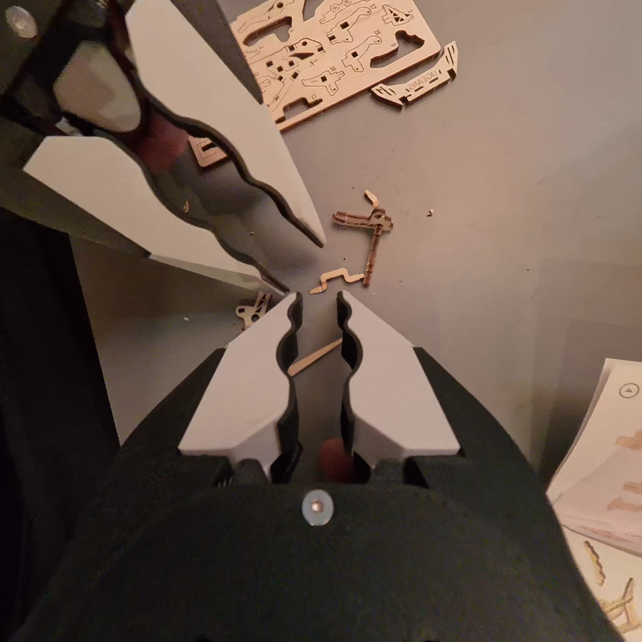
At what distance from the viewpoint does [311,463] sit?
0.148 metres

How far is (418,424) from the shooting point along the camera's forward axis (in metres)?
0.069

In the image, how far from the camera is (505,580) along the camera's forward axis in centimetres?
4.1

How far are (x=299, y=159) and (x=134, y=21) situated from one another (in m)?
0.099

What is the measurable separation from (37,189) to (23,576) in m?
0.212

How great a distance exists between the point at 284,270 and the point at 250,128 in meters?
0.074

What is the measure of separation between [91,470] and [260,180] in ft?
0.620

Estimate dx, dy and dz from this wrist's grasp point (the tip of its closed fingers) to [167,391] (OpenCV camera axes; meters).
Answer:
(-0.092, 0.057, 0.008)

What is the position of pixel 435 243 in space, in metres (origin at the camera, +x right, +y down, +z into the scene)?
(0.067, -0.045, 0.157)

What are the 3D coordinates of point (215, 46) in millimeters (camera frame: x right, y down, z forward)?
(-35, -92, 90)

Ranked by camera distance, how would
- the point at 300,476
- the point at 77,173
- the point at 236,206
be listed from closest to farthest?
the point at 77,173
the point at 300,476
the point at 236,206

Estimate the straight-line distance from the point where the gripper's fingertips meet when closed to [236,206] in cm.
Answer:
8.1

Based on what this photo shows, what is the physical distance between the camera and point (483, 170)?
0.521ft

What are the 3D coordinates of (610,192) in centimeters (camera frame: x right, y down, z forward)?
(16.2, -7.2, 15.1)

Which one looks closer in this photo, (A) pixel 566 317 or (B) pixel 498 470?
(B) pixel 498 470

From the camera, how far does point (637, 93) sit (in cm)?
15.5

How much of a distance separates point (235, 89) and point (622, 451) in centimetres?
20.8

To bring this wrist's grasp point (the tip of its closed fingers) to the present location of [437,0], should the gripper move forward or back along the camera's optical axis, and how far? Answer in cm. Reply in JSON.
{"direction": "forward", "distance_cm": 2.1}

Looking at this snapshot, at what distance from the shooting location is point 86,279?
17.3 centimetres

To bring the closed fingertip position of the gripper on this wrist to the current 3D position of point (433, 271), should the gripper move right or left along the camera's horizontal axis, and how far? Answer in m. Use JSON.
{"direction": "right", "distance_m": 0.064}

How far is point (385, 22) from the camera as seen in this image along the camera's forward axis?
0.171m

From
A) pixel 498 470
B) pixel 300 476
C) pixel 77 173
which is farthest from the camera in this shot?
pixel 300 476

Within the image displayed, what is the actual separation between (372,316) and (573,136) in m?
0.169

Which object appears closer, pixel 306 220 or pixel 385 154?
pixel 306 220

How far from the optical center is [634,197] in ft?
0.489

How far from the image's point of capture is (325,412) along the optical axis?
0.496ft
